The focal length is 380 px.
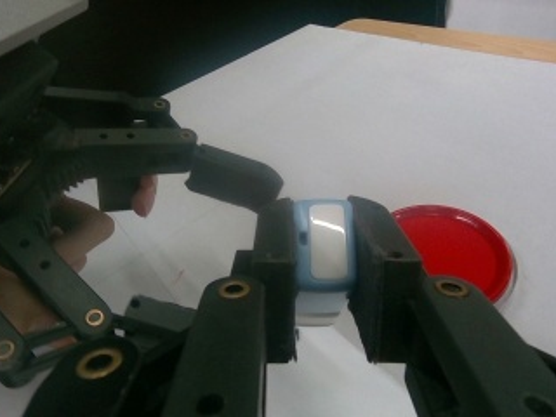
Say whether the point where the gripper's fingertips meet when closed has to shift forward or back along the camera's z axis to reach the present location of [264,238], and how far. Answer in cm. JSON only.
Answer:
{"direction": "back", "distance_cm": 2.8}

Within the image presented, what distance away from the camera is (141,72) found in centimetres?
72.0

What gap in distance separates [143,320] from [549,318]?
181 mm

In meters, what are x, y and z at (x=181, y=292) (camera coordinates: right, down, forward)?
(-0.060, 0.053, 0.237)

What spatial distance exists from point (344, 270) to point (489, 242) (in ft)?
0.480

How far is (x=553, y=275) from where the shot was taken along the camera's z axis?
7.48 inches

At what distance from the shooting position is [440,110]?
1.071ft

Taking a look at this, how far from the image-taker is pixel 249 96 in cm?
42.4

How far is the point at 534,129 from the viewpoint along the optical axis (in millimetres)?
279

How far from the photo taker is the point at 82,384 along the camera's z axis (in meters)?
0.053

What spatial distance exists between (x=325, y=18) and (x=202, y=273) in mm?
818

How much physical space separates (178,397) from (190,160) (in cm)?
11.9

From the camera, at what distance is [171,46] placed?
724 mm

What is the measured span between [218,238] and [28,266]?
158mm

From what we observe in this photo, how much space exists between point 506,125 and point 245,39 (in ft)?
2.092

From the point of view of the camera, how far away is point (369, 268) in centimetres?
7.9

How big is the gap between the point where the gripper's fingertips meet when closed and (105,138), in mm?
91

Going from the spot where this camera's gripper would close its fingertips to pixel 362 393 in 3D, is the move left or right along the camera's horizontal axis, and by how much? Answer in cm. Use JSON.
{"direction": "right", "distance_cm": 2.7}

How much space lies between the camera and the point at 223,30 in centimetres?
76.4

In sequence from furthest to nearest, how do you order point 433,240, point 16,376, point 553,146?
1. point 553,146
2. point 433,240
3. point 16,376

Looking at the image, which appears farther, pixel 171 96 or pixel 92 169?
pixel 171 96

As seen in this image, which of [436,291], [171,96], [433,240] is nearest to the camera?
[436,291]

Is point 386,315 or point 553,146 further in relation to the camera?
point 553,146

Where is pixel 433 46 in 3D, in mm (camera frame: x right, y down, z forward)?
(178, -186, 425)

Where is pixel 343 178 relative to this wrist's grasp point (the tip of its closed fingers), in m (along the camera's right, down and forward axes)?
(0.039, -0.032, 0.174)

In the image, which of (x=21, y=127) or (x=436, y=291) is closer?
(x=436, y=291)

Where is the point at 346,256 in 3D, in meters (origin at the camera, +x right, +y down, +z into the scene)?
(0.016, 0.011, 0.090)
